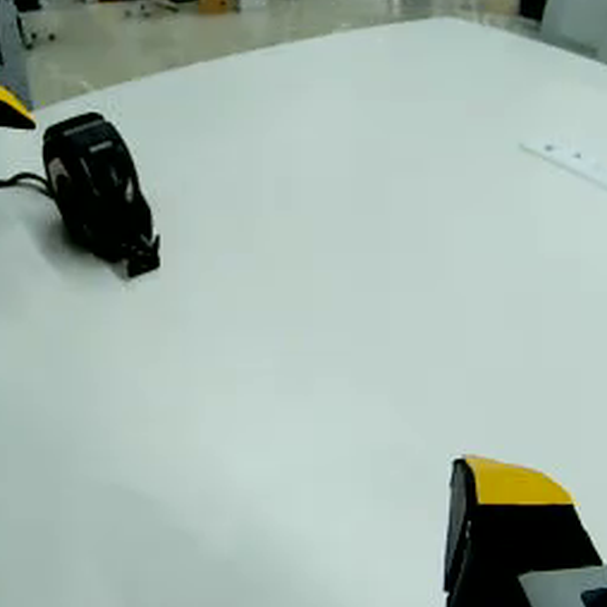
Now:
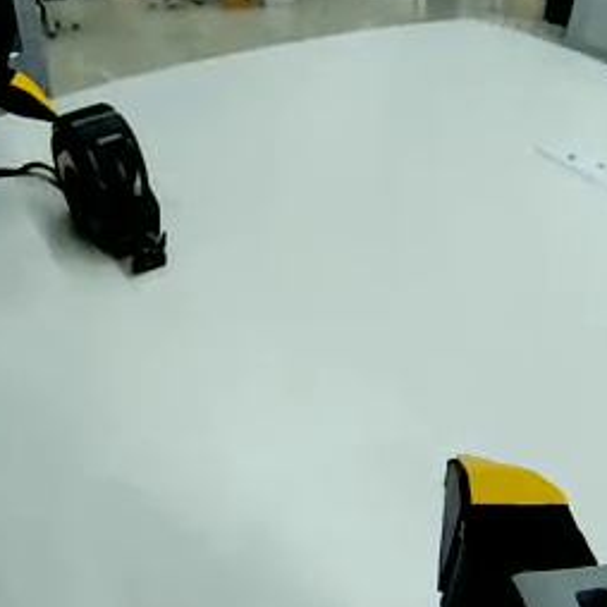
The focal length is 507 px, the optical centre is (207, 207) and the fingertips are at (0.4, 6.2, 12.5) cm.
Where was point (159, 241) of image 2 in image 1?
[152, 244]
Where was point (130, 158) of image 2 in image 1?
[122, 165]
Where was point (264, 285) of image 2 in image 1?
[256, 283]
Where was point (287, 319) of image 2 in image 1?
[280, 314]
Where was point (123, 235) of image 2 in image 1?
[116, 240]
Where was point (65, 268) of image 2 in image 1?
[59, 275]
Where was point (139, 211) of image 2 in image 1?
[132, 216]
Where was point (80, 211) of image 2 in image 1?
[72, 218]
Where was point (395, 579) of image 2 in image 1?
[397, 580]
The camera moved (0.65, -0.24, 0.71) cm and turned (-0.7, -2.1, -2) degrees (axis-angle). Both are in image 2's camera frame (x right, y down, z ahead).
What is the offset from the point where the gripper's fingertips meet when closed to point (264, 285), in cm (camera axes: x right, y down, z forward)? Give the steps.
Same point in image 1: (256, 283)
Lens distortion: small
Corrected for the turn = (256, 283) rotated by (0.7, 2.1, 2) degrees = (272, 279)
Parallax in x = 272 − 264 = 8 px, too small to triangulate
Depth by eye ≈ 30.4 cm
Right of the camera = (x − centre x) × depth ÷ focal length = (264 − 207) × 30.4 ÷ 507 = 3.4 cm
Down from the camera = (y − centre y) × depth ÷ focal length = (285 − 207) × 30.4 ÷ 507 = 4.7 cm
From the fingertips = (right, down, depth) − fingertips = (3.4, 4.7, 30.4) − (0.4, 6.2, 12.5) = (3.0, -1.5, 17.9) cm
Between the fingers? no
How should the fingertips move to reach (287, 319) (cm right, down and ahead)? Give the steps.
Same point in image 1: (280, 314)
Lens distortion: small
Corrected for the turn = (280, 314) rotated by (0.7, 2.1, 2) degrees = (295, 311)
Parallax in x = 295 − 287 = 8 px, too small to triangulate
Depth by eye ≈ 27.7 cm
Right of the camera ≈ 4.5 cm
Down from the camera ≈ 6.2 cm
From the fingertips = (right, down, depth) − fingertips = (4.5, 6.2, 27.7) − (0.4, 6.2, 12.5) = (4.1, 0.0, 15.2) cm
Between the fingers? no
